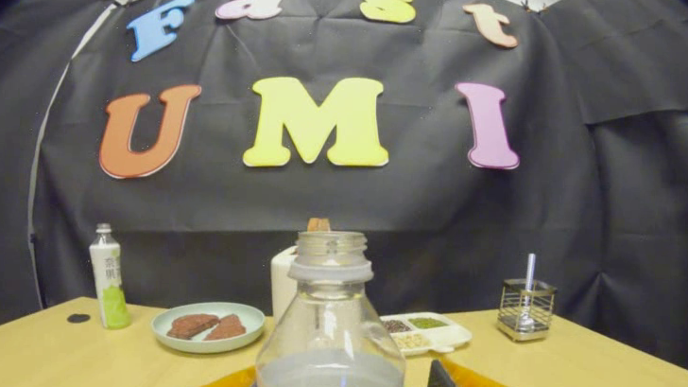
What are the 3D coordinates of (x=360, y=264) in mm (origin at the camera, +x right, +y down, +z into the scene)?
(7, 32, 117)

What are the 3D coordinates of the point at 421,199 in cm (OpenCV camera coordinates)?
(17.3, 1.1, 67.6)

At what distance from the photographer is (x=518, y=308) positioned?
39.7cm

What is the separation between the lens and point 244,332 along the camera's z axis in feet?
1.293

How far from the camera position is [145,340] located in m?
0.344

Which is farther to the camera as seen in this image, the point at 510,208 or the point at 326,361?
the point at 510,208

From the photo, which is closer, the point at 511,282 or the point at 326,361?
the point at 326,361

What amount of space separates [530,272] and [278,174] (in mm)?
567

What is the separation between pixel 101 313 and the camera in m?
0.365

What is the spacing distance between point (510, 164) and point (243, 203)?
2.202 ft

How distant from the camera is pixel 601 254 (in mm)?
684

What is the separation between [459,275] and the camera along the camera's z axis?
2.127 ft

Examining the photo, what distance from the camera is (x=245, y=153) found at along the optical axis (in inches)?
26.78

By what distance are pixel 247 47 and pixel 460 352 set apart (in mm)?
968

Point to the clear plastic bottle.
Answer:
[329, 327]

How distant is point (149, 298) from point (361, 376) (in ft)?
2.289

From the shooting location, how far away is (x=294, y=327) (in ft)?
0.347
